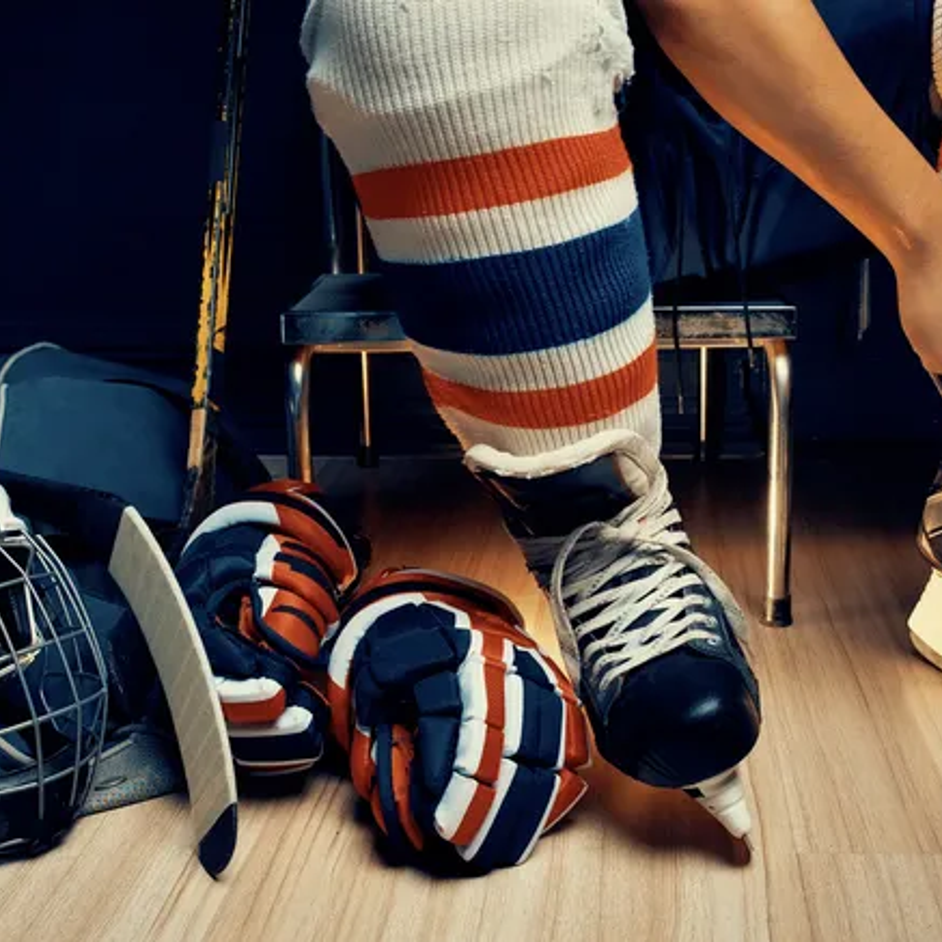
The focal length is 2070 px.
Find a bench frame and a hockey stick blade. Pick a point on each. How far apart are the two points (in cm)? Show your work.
Bench frame: pixel (690, 337), depth ≈ 176.1 cm
Hockey stick blade: pixel (182, 684), depth ≈ 140.8 cm
Gap across the image ≈ 45.6 cm
Depth gap = 176.1 - 140.8 = 35.3 cm
Total distance = √(gap across the image² + depth gap²) = √(45.6² + 35.3²) = 57.7 cm
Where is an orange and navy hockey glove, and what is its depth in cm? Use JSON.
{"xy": [453, 718], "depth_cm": 137.5}
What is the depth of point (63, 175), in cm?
232.7
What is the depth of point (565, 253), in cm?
135.8
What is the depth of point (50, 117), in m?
2.308
